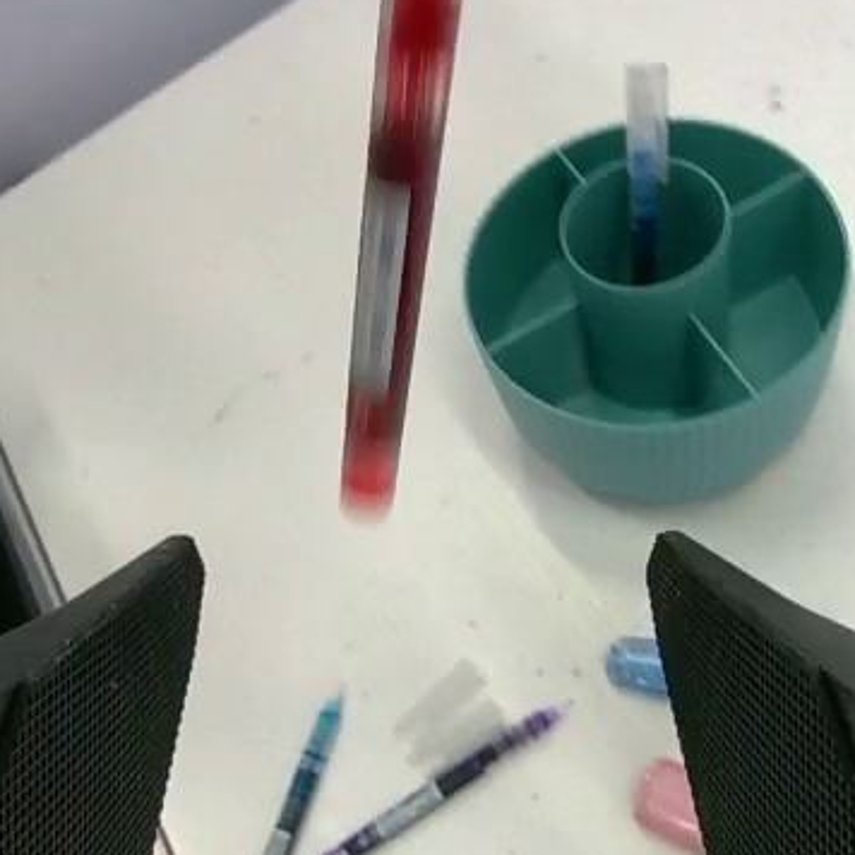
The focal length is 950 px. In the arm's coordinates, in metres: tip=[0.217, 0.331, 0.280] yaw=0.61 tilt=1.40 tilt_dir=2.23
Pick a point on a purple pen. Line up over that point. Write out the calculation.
Purple pen: pixel (459, 774)
Going straight down, the gripper lands at: (600, 787)
Offset right in the picture ≈ -0.056 m
Offset up in the picture ≈ 0.007 m
Picture right, in the arm's axes = (cos(yaw), sin(yaw)) = (cos(0.61), sin(0.61)) = (0.820, 0.573)
Picture up, in the arm's axes = (-sin(yaw), cos(yaw)) = (-0.573, 0.820)
Move = offset right × picture right + offset up × picture up = -0.056 × (0.820, 0.573) + 0.007 × (-0.573, 0.820) = (-0.050, -0.026) m
New position = tip + move = (0.217, 0.331) + (-0.050, -0.026) = (0.167, 0.305) m
Distance to move = √((-0.050)² + (-0.026)²) = 0.056 m
Lined up before moving (within 0.02 m)? 0.056 ≥ 0.02, so no
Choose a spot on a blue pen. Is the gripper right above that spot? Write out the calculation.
Blue pen: pixel (284, 839)
Going straight down, the gripper lands at: (600, 787)
Offset right in the picture ≈ -0.131 m
Offset up in the picture ≈ -0.017 m
Picture right, in the arm's axes = (cos(yaw), sin(yaw)) = (cos(0.61), sin(0.61)) = (0.820, 0.573)
Picture up, in the arm's axes = (-sin(yaw), cos(yaw)) = (-0.573, 0.820)
Move = offset right × picture right + offset up × picture up = -0.131 × (0.820, 0.573) + (-0.017) × (-0.573, 0.820) = (-0.098, -0.089) m
New position = tip + move = (0.217, 0.331) + (-0.098, -0.089) = (0.119, 0.242) m
Distance to move = √((-0.098)² + (-0.089)²) = 0.132 m
Lined up (within 0.02 m)? 0.132 ≥ 0.02, so no
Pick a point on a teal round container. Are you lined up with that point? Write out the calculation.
Teal round container: pixel (664, 390)
Going straight down, the gripper lands at: (600, 787)
Offset right in the picture ≈ 0.044 m
Offset up in the picture ≈ 0.150 m
Picture right, in the arm's axes = (cos(yaw), sin(yaw)) = (cos(0.61), sin(0.61)) = (0.820, 0.573)
Picture up, in the arm's axes = (-sin(yaw), cos(yaw)) = (-0.573, 0.820)
Move = offset right × picture right + offset up × picture up = 0.044 × (0.820, 0.573) + 0.150 × (-0.573, 0.820) = (-0.050, 0.148) m
New position = tip + move = (0.217, 0.331) + (-0.050, 0.148) = (0.167, 0.479) m
Distance to move = √((-0.050)² + 0.148²) = 0.156 m
Lined up (within 0.02 m)? 0.156 ≥ 0.02, so no
